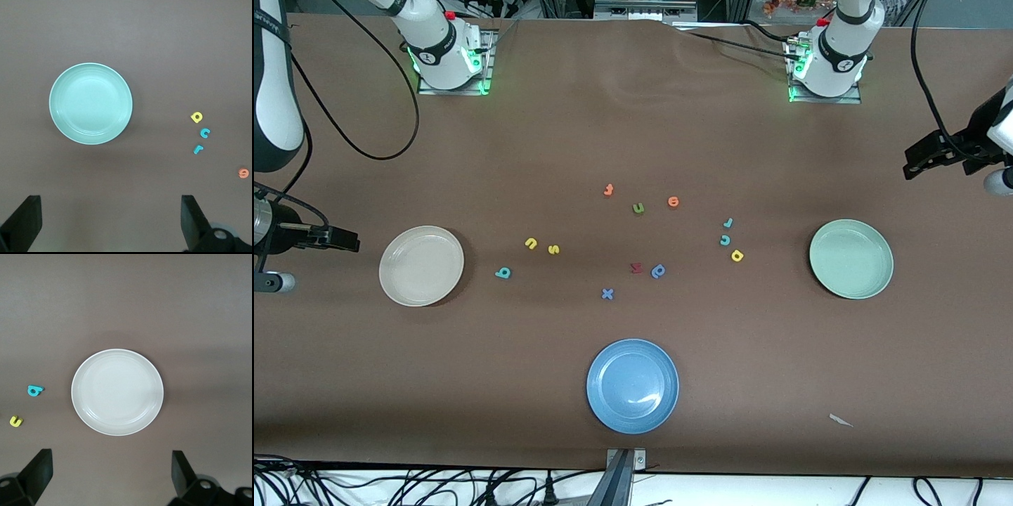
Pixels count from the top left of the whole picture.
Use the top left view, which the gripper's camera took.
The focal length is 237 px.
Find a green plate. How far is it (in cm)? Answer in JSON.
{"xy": [90, 104], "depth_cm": 58.4}
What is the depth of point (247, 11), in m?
0.561
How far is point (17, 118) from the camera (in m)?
0.591
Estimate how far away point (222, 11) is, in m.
0.559
